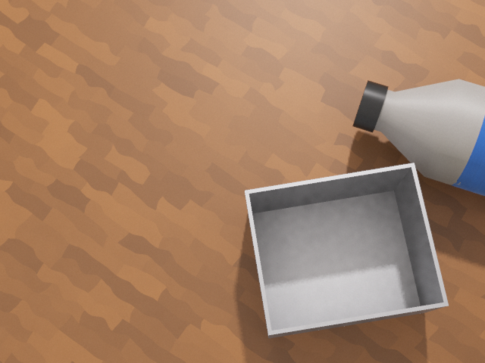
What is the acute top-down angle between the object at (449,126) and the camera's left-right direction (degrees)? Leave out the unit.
20
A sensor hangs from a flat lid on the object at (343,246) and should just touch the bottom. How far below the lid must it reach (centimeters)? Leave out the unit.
5.3
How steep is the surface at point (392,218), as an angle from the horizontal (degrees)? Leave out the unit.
0
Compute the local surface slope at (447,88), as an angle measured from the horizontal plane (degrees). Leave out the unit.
43
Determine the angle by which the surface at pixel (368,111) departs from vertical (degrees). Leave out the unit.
54
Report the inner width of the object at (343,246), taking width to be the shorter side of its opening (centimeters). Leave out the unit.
7.7
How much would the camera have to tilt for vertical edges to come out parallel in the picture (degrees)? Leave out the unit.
74
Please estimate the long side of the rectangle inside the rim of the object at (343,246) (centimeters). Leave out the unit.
9.3
